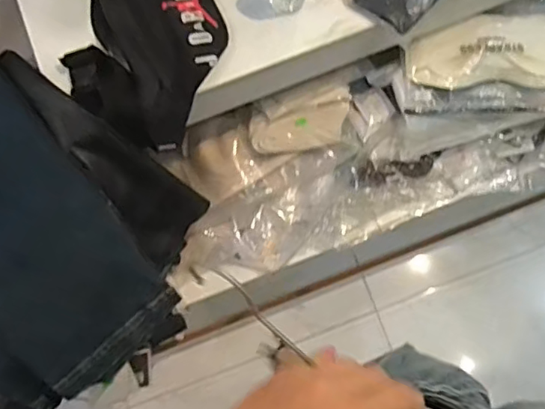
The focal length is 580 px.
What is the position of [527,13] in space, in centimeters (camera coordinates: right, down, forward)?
(50.2, -37.4, 106.4)

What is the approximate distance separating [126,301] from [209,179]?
0.287 m

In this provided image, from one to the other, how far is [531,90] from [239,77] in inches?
21.45

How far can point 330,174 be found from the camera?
1.097m

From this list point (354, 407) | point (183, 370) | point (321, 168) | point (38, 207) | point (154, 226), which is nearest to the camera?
point (354, 407)

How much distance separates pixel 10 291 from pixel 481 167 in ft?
2.737

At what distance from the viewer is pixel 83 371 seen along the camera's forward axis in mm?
882

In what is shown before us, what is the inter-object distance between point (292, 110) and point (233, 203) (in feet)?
0.670

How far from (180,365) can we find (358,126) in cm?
68.9

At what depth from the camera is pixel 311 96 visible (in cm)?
106.5

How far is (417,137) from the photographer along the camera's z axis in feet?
3.389

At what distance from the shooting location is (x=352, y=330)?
1378 millimetres

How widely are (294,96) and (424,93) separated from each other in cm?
23.9

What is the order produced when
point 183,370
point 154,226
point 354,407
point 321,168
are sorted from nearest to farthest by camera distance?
point 354,407, point 154,226, point 321,168, point 183,370

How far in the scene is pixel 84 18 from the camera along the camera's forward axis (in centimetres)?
93.0

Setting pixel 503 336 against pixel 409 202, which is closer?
pixel 409 202

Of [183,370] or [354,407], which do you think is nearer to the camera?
[354,407]

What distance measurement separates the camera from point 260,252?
1121 millimetres

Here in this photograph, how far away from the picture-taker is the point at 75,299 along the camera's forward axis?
2.949 ft

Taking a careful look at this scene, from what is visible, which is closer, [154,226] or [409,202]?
[154,226]

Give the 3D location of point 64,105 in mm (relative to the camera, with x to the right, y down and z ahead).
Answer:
(-310, -150, 891)

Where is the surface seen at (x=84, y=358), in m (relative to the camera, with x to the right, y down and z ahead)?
(-0.272, 0.222, 0.903)

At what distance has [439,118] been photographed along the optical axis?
3.391 ft
